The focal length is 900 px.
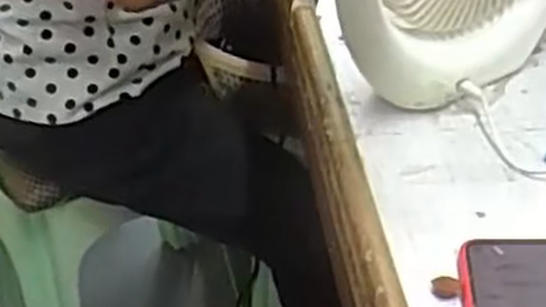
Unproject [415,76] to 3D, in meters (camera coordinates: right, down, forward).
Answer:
(0.099, -0.053, 0.629)

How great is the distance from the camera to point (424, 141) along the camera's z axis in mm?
621

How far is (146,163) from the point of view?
967mm

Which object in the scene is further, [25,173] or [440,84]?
[25,173]

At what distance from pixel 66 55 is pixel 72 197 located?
179mm

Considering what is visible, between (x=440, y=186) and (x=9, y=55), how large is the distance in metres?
0.52

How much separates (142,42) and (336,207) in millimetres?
429

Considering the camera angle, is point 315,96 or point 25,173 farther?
point 25,173

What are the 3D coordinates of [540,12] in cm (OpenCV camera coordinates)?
(20.1, -10.6, 68.0)

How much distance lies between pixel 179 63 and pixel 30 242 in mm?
284

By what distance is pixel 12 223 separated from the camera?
107.2cm

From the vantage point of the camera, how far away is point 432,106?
2.109 feet

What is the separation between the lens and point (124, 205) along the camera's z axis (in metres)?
1.00

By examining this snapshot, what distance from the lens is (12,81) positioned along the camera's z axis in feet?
3.07

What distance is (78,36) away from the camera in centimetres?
90.7

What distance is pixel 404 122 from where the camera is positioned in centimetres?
64.3

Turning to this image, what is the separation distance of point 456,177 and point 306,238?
402 millimetres

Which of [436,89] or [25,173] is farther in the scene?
[25,173]

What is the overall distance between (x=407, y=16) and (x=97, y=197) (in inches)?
19.74

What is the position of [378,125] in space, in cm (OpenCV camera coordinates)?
(7.6, -2.0, 64.3)

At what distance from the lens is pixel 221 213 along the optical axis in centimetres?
98.7
